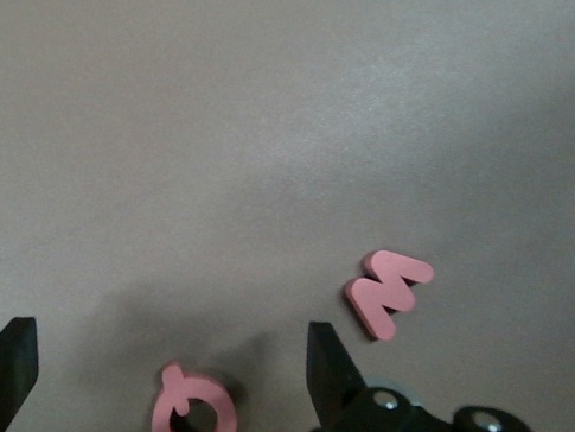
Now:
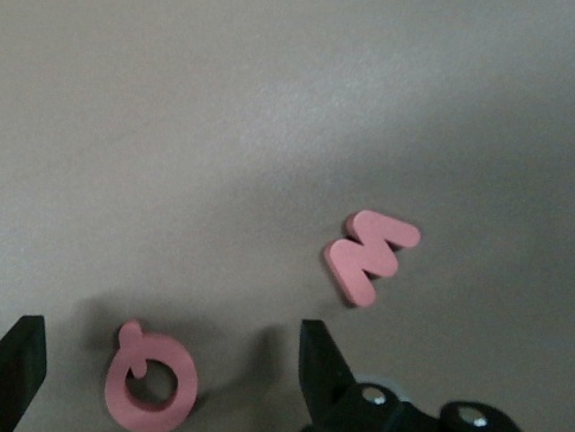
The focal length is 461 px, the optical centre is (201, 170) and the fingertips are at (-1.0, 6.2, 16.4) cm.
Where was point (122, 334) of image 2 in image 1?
[165, 375]
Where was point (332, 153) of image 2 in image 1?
[348, 197]
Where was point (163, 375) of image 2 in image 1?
[204, 413]
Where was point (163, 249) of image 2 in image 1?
[196, 294]
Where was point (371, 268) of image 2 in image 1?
[390, 304]
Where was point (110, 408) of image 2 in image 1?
out of view
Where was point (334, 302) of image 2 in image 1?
[358, 336]
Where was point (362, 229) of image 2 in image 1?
[379, 268]
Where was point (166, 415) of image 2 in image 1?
out of view
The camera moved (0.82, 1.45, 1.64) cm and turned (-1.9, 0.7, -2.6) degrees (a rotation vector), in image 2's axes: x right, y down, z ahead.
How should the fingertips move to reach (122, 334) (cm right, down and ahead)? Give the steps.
Match in image 1: (165, 375)
Lens distortion: small
Without the rotation = (165, 375) rotated by (1.9, -0.7, 2.6) degrees = (151, 355)
Shift in x = 151 - 122 = 29 px
Pixels from centre = 151 - 201 = -50 px
Depth = (focal length · move right - pixels from centre · move ahead) / shift = (461 · 0.82 - (-50) · 1.64) / 29 = (378.02 - (-82)) / 29 = 460.02 / 29 = 15.9 cm
Right of the camera = (x - centre x) · depth / focal length = (122 - 201) · 15.9 / 461 = -2.7 cm
Down from the camera = (y - centre y) · depth / focal length = (334 - 170) · 15.9 / 461 = 5.7 cm
From the fingertips = (right, down, depth) - fingertips = (-2.7, 5.7, 15.9) - (-1.0, 6.2, 16.4) = (-1.7, -0.5, -0.5) cm
Would the fingertips close on that exact spot? yes
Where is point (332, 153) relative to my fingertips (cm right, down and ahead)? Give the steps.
Match in image 1: (348, 197)
Lens distortion: small
Without the rotation = (348, 197) rotated by (1.9, -0.7, 2.6) degrees = (341, 188)
Shift in y = 188 - 153 = 35 px
Pixels from centre = 188 - 170 = 18 px
Depth = (focal length · move down - pixels from centre · move ahead) / shift = (461 · 1.45 - 18 · 1.64) / 35 = (668.45 - 29.52) / 35 = 638.93 / 35 = 18.3 cm
Right of the camera = (x - centre x) · depth / focal length = (332 - 201) · 18.3 / 461 = 5.2 cm
Down from the camera = (y - centre y) · depth / focal length = (153 - 170) · 18.3 / 461 = -0.7 cm
From the fingertips = (right, down, depth) - fingertips = (5.2, -0.7, 18.3) - (-1.0, 6.2, 16.4) = (6.2, -6.9, 1.9) cm
Would the fingertips close on that exact spot? no
